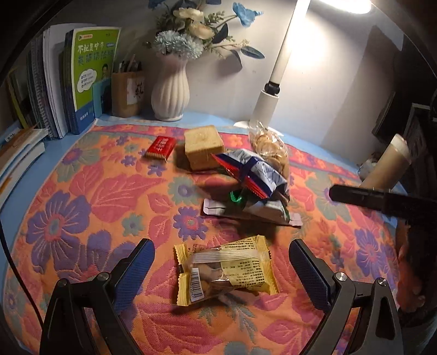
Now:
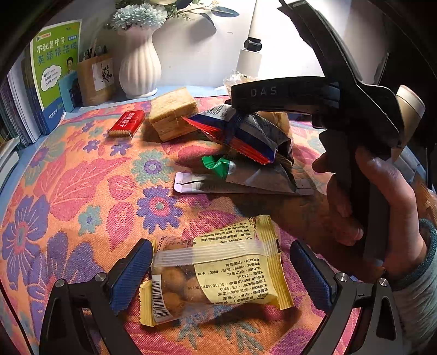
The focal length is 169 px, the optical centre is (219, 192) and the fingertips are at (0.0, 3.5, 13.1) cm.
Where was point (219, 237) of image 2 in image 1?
[235, 246]
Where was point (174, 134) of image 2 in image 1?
[203, 167]
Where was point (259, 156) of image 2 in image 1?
[260, 192]
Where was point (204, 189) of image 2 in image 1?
[225, 214]
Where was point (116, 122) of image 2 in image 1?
[151, 144]
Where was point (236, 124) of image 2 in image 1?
[249, 167]
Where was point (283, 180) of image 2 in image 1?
[280, 213]
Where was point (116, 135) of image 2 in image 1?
[153, 156]
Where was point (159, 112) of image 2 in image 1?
[194, 147]
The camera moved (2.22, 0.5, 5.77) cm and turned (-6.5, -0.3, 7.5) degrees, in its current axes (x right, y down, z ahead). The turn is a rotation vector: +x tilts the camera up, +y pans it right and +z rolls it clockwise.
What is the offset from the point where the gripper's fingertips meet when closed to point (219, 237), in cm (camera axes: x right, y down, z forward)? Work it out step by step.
In image 1: (235, 246)
Lens distortion: too large to triangulate
Estimated depth: about 9.7 cm
Right of the camera = (x - centre x) * depth / focal length = (219 - 219) * 9.7 / 169 = 0.0 cm
Down from the camera = (y - centre y) * depth / focal length = (237 - 192) * 9.7 / 169 = 2.6 cm
Offset = (right, down, depth) - fingertips = (0.0, 2.6, 9.7) - (0.0, 3.5, 13.1) = (0.0, -0.9, -3.4) cm
Between the fingers? maybe
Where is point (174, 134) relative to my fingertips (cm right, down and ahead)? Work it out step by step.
In image 1: (203, 167)
Lens distortion: too large to triangulate
Estimated depth: about 18.0 cm
Right of the camera: about -5.2 cm
Down from the camera: about -6.6 cm
Offset = (right, down, depth) - fingertips = (-5.2, -6.6, 18.0) - (0.0, 3.5, 13.1) = (-5.2, -10.1, 4.9) cm
Between the fingers? no
